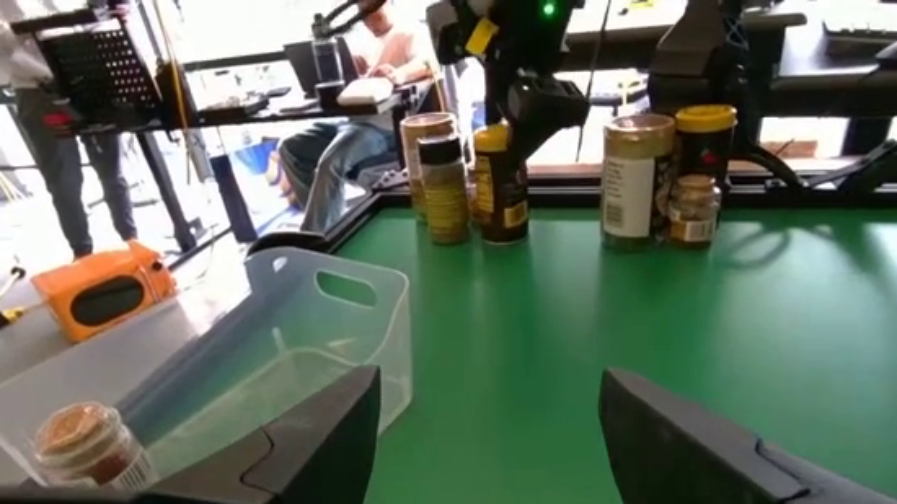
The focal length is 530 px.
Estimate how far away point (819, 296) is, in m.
0.385
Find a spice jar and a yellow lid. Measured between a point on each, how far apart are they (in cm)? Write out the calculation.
Spice jar: pixel (92, 455), depth: about 25.9 cm
Yellow lid: pixel (711, 116), depth: about 44.6 cm
Difference in the image plane: about 46.5 cm
Depth difference = 44.6 - 25.9 = 18.7 cm
Straight-line distance = sqrt(difference in the image plane^2 + depth difference^2) = sqrt(46.5^2 + 18.7^2) = 50.1 cm
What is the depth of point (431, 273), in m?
0.492
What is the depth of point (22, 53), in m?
2.029
